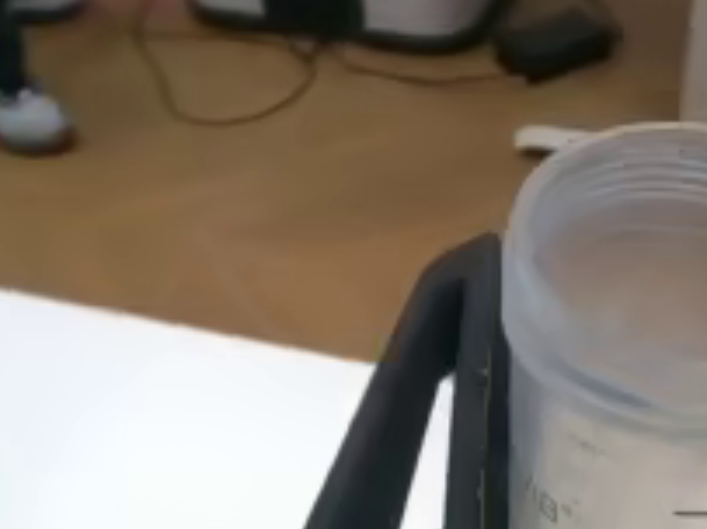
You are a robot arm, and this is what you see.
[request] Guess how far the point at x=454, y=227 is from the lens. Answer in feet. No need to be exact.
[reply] 6 ft
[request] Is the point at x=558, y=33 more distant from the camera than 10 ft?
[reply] no
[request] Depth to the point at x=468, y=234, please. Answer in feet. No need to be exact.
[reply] 5 ft
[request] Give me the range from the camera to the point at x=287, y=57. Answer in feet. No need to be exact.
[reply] 7 ft
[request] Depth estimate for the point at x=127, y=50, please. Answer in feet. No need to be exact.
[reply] 7 ft
